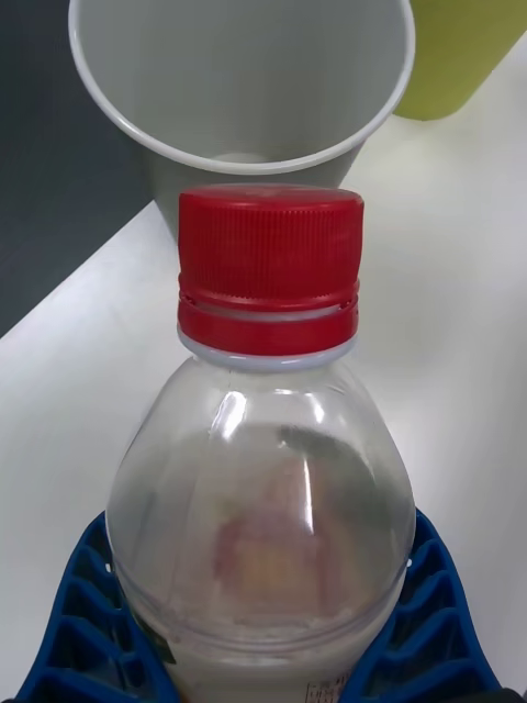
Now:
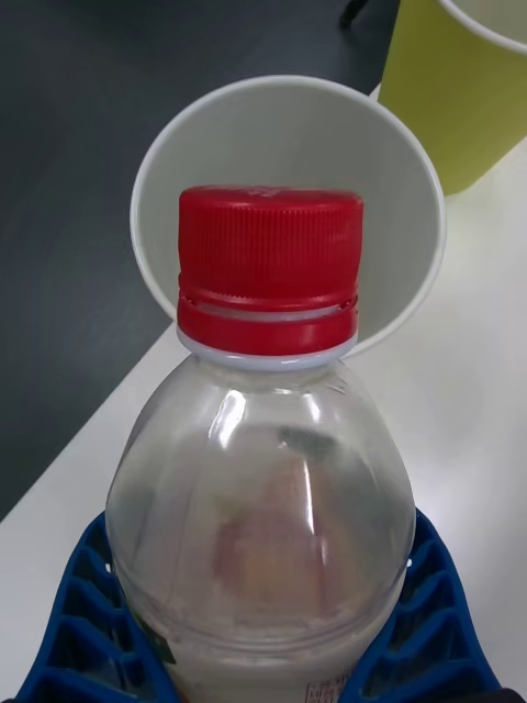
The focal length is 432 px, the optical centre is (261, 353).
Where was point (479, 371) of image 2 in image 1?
[449, 299]
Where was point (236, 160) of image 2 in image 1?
[201, 18]
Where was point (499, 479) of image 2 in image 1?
[462, 409]
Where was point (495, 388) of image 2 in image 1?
[465, 316]
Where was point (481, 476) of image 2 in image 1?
[444, 404]
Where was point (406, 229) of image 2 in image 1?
[373, 80]
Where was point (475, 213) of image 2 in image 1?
[455, 144]
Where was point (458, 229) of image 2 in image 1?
[436, 157]
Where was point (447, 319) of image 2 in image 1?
[419, 243]
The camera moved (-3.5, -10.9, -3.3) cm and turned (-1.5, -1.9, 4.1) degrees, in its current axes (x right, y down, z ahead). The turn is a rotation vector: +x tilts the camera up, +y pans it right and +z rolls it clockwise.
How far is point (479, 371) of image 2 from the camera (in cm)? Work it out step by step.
In image 1: (449, 299)
Lens distortion: small
Corrected for the turn = (449, 299) rotated by (1.5, 1.9, -4.1) degrees = (462, 272)
Parallax in y = 272 - 371 = -99 px
Pixels from centre = 272 - 353 = -81 px
Depth = (focal length * move down - pixels from centre * move ahead) / parallax = (432 * (-10.9) - (-81) * (-3.3)) / (-99) = (-4708.8 - 267.3) / (-99) = -4976.1 / (-99) = 50.3 cm
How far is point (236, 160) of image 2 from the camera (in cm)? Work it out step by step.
In image 1: (201, 18)
Lens distortion: small
Corrected for the turn = (201, 18) rotated by (1.5, 1.9, -4.1) degrees = (190, 6)
Parallax in y = 6 - 160 = -154 px
Pixels from centre = 6 - 353 = -347 px
Depth = (focal length * move down - pixels from centre * move ahead) / parallax = (432 * (-10.9) - (-347) * (-3.3)) / (-154) = (-4708.8 - 1145.1) / (-154) = -5853.9 / (-154) = 38.0 cm
